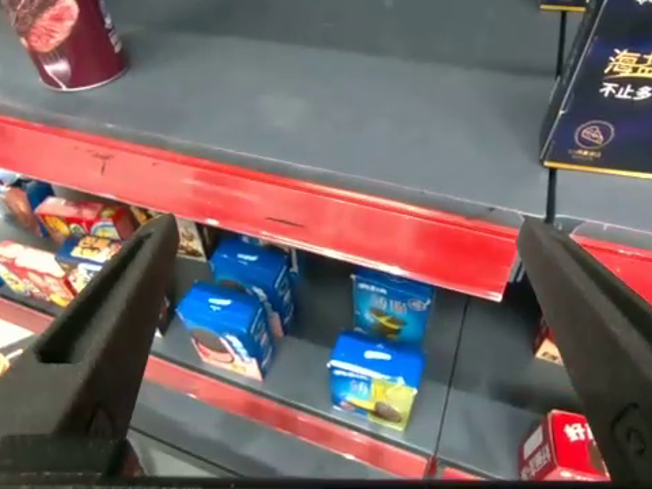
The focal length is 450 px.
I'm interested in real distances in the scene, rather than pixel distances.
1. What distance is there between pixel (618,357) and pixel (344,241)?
18.4 centimeters
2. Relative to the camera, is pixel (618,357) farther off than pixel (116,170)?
No
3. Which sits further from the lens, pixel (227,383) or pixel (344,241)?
Pixel (227,383)
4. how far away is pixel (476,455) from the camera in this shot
52.9 centimeters
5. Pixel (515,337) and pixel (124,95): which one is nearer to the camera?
Pixel (124,95)
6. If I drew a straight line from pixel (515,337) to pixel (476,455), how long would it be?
17.3 centimeters
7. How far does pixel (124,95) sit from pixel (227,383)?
39.8 centimeters
